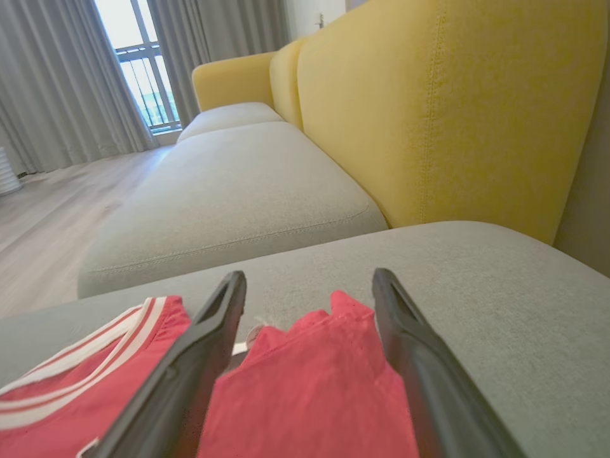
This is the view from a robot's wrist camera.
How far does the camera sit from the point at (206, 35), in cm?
307.1 cm.
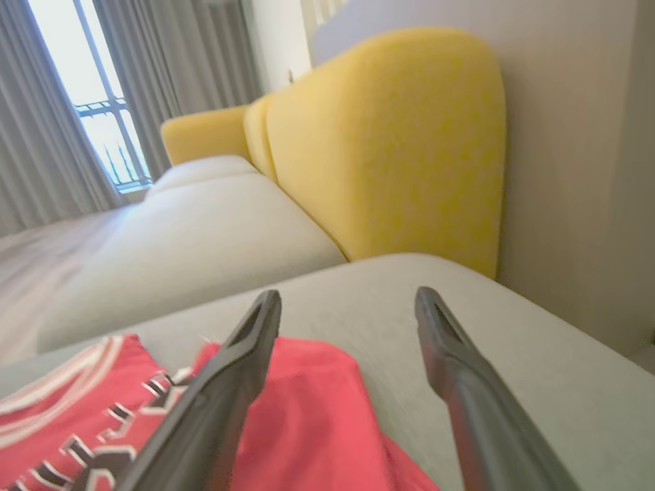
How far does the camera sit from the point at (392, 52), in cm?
53.5 cm.
